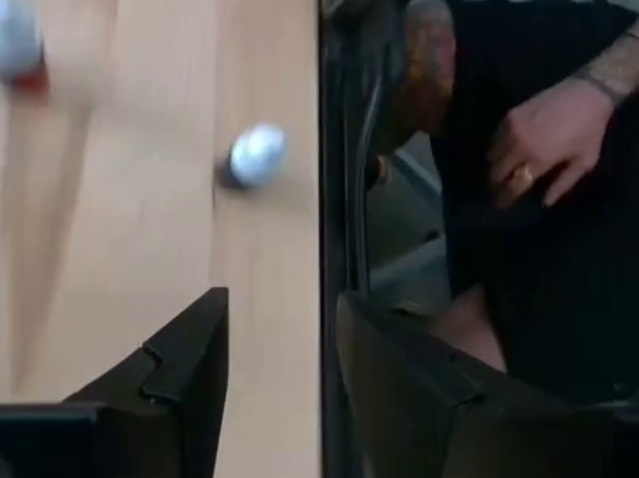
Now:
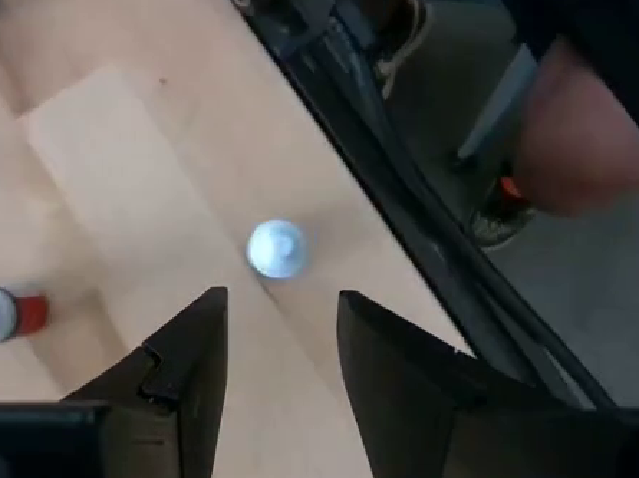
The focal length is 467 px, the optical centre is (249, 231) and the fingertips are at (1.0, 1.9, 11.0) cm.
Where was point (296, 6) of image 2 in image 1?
[360, 34]
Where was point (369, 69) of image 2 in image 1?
[384, 103]
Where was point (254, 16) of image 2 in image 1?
[327, 21]
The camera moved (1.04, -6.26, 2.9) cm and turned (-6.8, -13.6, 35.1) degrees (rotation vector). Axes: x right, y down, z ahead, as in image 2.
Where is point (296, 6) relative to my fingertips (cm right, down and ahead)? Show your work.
In image 1: (360, 34)
Lens distortion: small
With the camera's turn undone = (360, 34) rotated by (6.8, 13.6, -35.1) degrees = (316, -113)
Parallax in y = -113 − 6 = -119 px
Pixels from centre = -113 − 231 = -344 px
Depth = (focal length × move down − pixels from centre × move ahead) / parallax = (467 × (-6.26) − (-344) × 2.9) / (-119) = (-2923.42 − (-997.6)) / (-119) = -1925.82 / (-119) = 16.2 cm
Right of the camera = (x − centre x) × depth / focal length = (296 − 249) × 16.2 / 467 = 1.6 cm
Down from the camera = (y − centre y) × depth / focal length = (6 − 231) × 16.2 / 467 = -7.8 cm
Offset = (right, down, depth) − fingertips = (1.6, -7.8, 16.2) − (1.0, 1.9, 11.0) = (0.6, -9.7, 5.2) cm
Would closing now pinch that exact spot? no
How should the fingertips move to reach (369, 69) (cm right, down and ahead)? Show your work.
In image 1: (384, 103)
Lens distortion: small
With the camera's turn undone = (384, 103) rotated by (6.8, 13.6, -35.1) degrees = (384, -67)
Parallax in y = -67 − 69 = -136 px
Pixels from centre = -67 − 231 = -298 px
Depth = (focal length × move down − pixels from centre × move ahead) / parallax = (467 × (-6.26) − (-298) × 2.9) / (-136) = (-2923.42 − (-864.2)) / (-136) = -2059.22 / (-136) = 15.1 cm
Right of the camera = (x − centre x) × depth / focal length = (369 − 249) × 15.1 / 467 = 3.9 cm
Down from the camera = (y − centre y) × depth / focal length = (69 − 231) × 15.1 / 467 = -5.2 cm
Offset = (right, down, depth) − fingertips = (3.9, -5.2, 15.1) − (1.0, 1.9, 11.0) = (2.9, -7.1, 4.1) cm
Would closing now pinch that exact spot? no
